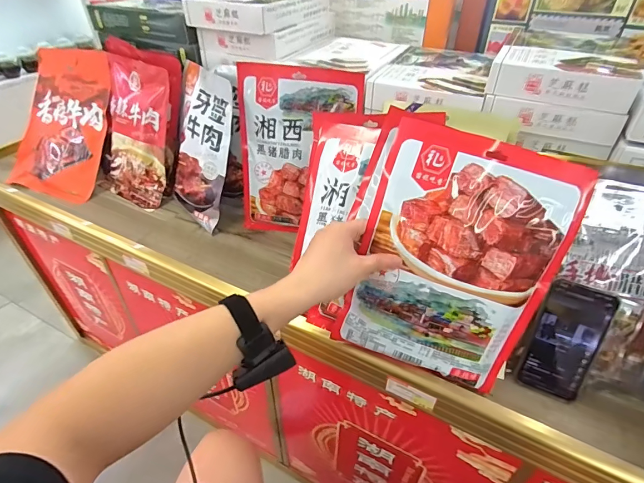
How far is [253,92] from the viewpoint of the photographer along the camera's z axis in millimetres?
665

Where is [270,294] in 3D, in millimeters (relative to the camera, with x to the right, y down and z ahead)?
(-55, 56, 406)

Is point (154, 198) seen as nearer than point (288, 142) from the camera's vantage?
No

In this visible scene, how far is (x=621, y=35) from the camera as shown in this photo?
0.678 metres

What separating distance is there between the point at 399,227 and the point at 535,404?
0.999 ft

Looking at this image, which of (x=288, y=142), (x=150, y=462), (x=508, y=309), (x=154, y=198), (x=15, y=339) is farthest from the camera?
(x=15, y=339)

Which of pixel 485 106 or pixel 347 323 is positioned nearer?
pixel 347 323

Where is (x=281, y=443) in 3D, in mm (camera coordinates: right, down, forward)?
(-100, 500, 948)

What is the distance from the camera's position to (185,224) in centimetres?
80.7

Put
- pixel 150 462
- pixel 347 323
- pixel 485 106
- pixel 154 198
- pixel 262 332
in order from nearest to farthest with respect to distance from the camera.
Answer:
pixel 262 332, pixel 347 323, pixel 485 106, pixel 154 198, pixel 150 462

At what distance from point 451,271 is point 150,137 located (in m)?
0.683

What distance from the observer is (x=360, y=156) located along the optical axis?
1.853 ft

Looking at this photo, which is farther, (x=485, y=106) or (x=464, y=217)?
(x=485, y=106)

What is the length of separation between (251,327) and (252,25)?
536 mm

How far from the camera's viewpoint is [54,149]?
887 millimetres

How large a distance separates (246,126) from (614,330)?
63.5 centimetres

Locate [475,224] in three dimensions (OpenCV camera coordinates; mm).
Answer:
(173, -19, 431)

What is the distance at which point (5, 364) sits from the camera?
4.475ft

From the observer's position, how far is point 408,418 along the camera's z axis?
0.619m

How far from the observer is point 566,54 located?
0.542 metres

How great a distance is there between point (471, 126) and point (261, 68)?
358mm

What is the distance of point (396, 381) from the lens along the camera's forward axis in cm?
53.1

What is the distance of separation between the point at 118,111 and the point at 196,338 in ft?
2.179
